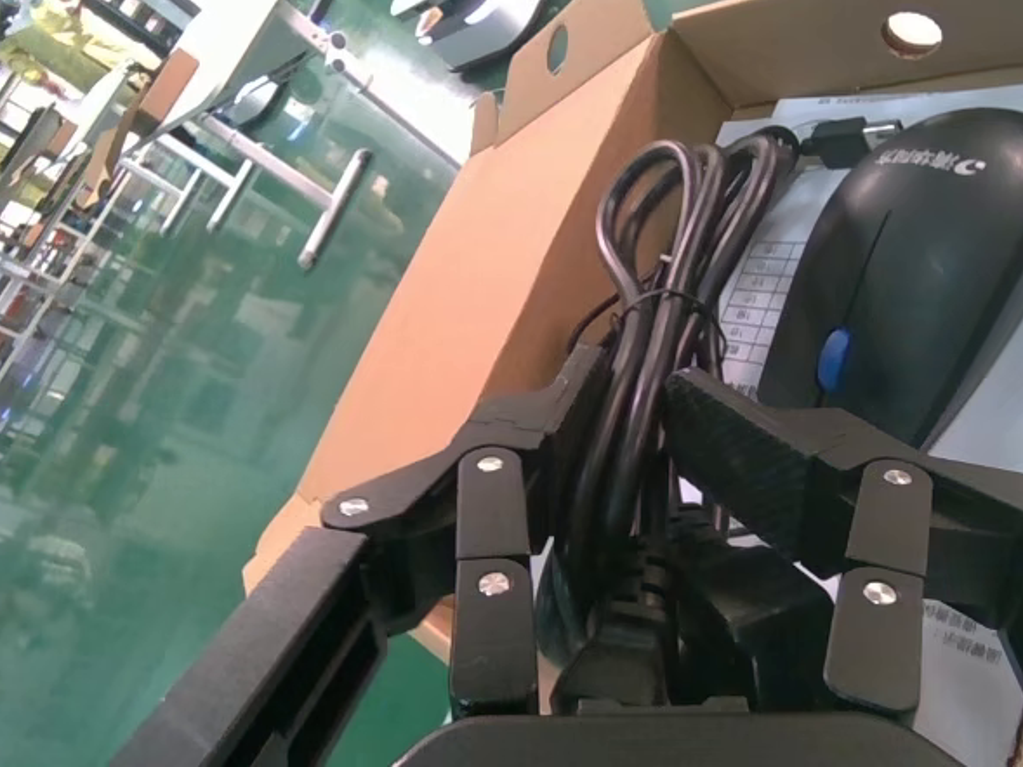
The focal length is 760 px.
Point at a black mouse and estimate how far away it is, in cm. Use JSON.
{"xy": [914, 262], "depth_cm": 20.5}
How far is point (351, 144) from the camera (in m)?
3.13
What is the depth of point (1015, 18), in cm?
21.6
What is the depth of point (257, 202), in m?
3.66
